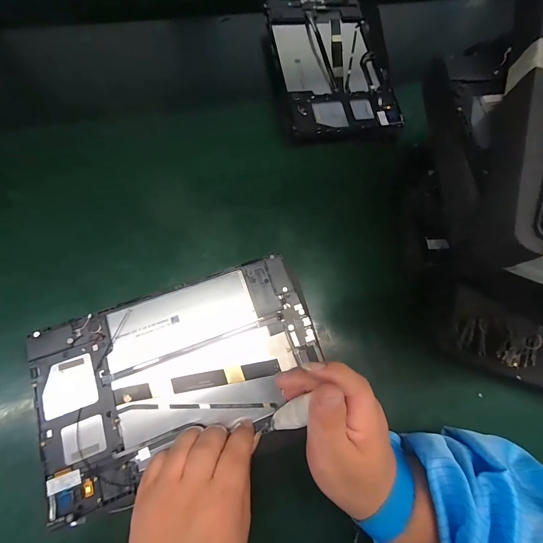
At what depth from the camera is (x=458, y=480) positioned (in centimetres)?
19.0

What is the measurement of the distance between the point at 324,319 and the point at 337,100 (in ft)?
0.94

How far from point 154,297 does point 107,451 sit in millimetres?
128

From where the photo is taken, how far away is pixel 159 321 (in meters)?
0.26

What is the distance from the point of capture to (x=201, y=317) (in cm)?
27.1

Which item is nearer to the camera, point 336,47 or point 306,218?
point 306,218

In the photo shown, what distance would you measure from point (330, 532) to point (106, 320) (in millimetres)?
272

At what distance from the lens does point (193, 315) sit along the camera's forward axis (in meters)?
0.27

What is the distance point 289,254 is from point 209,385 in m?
0.16

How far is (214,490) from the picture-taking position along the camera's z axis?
0.19 metres

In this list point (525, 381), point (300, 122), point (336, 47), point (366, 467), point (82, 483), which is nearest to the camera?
point (366, 467)

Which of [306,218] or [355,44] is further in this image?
[355,44]

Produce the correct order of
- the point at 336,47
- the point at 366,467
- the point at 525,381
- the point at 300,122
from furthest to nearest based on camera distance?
the point at 336,47
the point at 300,122
the point at 525,381
the point at 366,467

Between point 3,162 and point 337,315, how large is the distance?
45.7cm

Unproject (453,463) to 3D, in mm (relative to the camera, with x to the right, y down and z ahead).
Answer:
(123, 130, 195)

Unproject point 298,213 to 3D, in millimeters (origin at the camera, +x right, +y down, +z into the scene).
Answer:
(32, -68, 332)

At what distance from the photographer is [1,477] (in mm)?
247

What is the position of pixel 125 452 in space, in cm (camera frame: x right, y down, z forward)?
(-11.8, 14.6, 23.2)

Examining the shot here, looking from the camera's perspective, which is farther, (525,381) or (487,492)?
(525,381)

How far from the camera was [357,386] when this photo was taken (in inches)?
7.44

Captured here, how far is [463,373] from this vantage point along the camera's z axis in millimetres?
291

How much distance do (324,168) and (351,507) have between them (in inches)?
12.39

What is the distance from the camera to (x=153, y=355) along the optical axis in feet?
0.83
